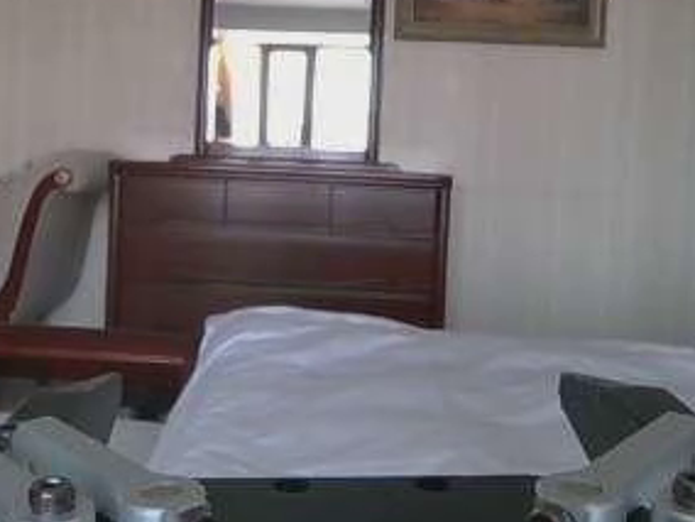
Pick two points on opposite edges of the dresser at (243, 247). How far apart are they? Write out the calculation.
Physical span ≈ 114.8 cm
Edge pixels: (108, 247), (446, 247)
Span in the image = 446 − 108 = 338 px
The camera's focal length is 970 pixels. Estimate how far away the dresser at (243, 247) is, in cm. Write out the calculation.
Depth = focal length × physical span / span in the image = 970 × 114.8 / 338 = 329.5 cm
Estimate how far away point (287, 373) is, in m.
1.37
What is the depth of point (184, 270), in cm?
329.1
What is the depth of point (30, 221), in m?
3.03
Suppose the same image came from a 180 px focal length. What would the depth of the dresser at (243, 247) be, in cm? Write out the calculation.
Depth = focal length × physical span / span in the image = 180 × 114.8 / 338 = 61.1 cm
